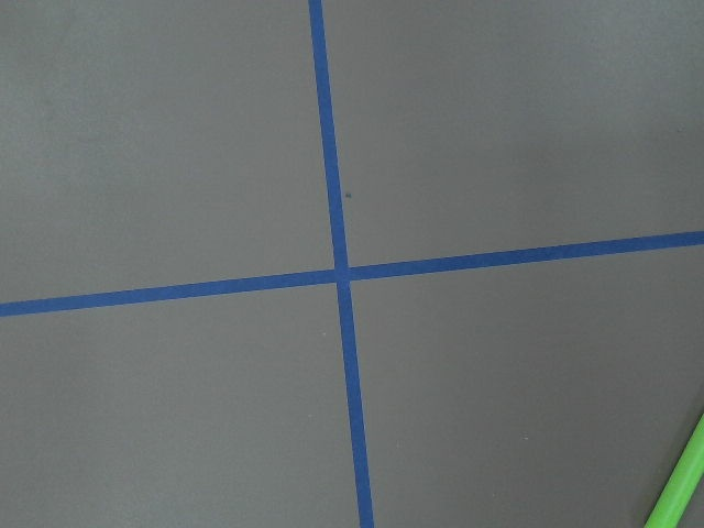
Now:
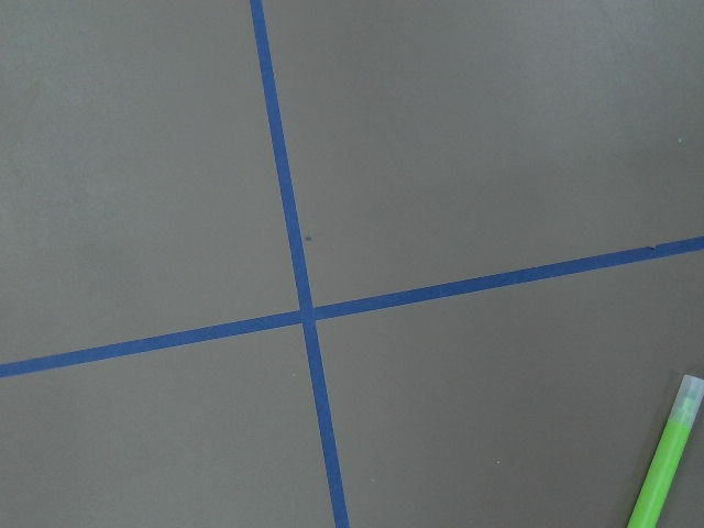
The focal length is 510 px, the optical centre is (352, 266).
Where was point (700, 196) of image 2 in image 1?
out of view
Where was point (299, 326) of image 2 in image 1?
[333, 285]
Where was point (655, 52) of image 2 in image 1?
out of view
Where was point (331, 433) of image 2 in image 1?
[358, 396]
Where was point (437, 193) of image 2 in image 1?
[487, 157]
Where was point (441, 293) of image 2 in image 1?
[483, 262]
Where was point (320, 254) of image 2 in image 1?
[360, 213]
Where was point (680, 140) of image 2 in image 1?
out of view
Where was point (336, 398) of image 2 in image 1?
[365, 361]
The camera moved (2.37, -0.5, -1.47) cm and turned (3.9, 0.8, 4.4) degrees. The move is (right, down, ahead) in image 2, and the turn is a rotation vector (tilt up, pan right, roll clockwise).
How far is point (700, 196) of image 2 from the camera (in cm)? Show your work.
In image 1: out of view, so can't triangulate
Depth ≈ 39.6 cm
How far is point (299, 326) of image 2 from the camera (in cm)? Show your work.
In image 1: (333, 285)
Lens distortion: small
Without the rotation = (333, 285) rotated by (-3.9, -0.8, -4.4) degrees = (329, 322)
Shift in x = 329 - 299 = 30 px
Pixels from centre = 329 - 352 = -23 px
Depth = (focal length × move right - pixels from centre × move ahead) / shift = (510 × 2.37 - (-23) × (-1.47)) / 30 = (1208.7 - 33.81) / 30 = 1174.89 / 30 = 39.2 cm
